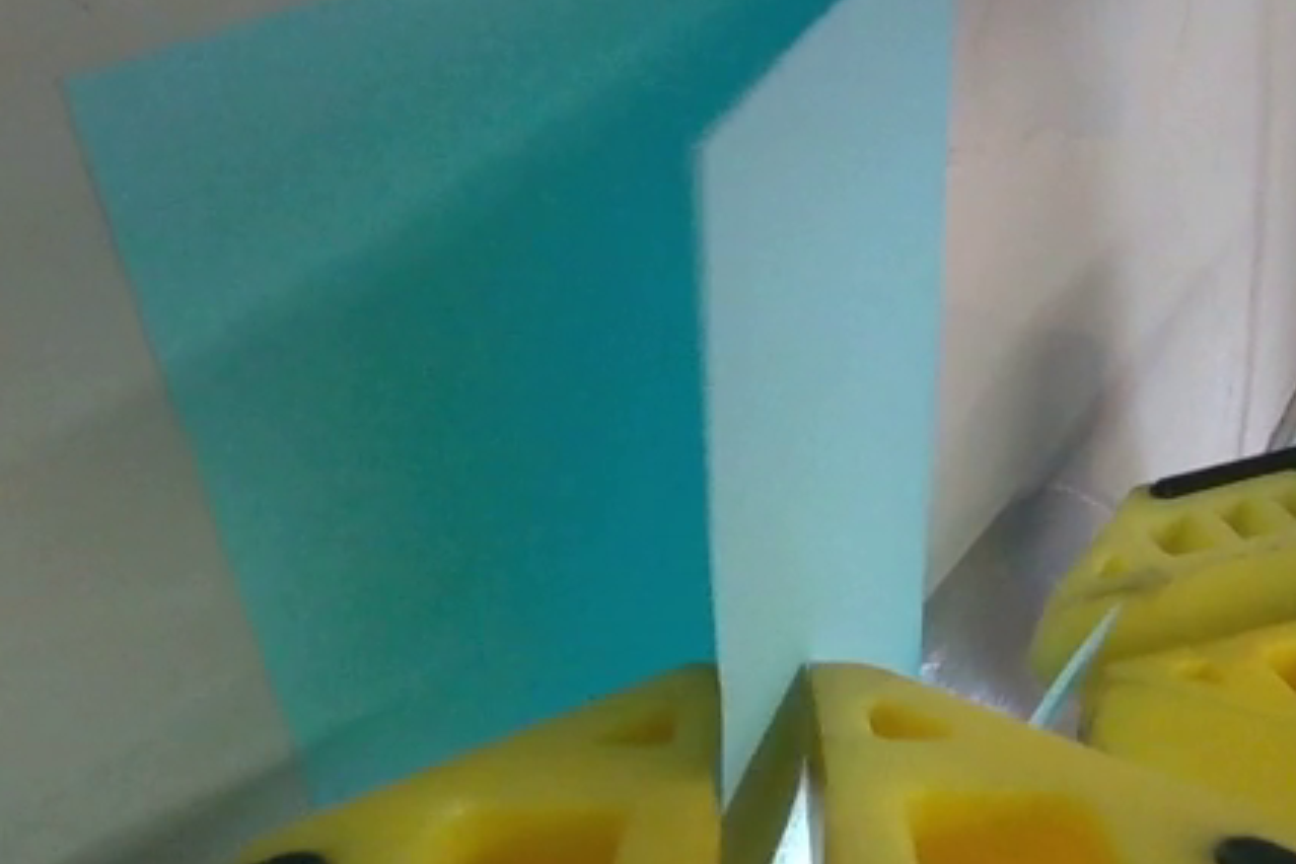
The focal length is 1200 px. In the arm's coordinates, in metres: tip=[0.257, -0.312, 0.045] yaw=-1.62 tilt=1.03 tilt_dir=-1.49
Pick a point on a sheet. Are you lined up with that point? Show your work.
Sheet: pixel (448, 372)
Spot straight below the gripper: (504, 615)
Error right in the image ≈ -0.004 m
Error up in the image ≈ 0.026 m
Image right, in the arm's axes = (cos(yaw), sin(yaw)) = (cos(-1.62), sin(-1.62)) = (-0.049, -0.999)
Image up, in the arm's axes = (-sin(yaw), cos(yaw)) = (0.999, -0.049)
Move = error right * image right + error up * image up = -0.004 * (-0.049, -0.999) + 0.026 * (0.999, -0.049) = (0.026, 0.003) m
Goal = tip + move = (0.257, -0.312) + (0.026, 0.003) = (0.283, -0.309) m
Length of the move = sqrt(0.026^2 + 0.003^2) = 0.026 m
Lined up (within 0.02 m)? 0.026 >= 0.02, so no
